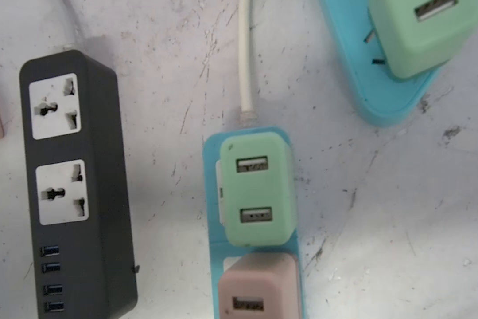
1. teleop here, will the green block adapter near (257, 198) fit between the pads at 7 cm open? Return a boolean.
true
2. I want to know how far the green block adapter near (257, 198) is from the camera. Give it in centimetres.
I'd say 11 cm.
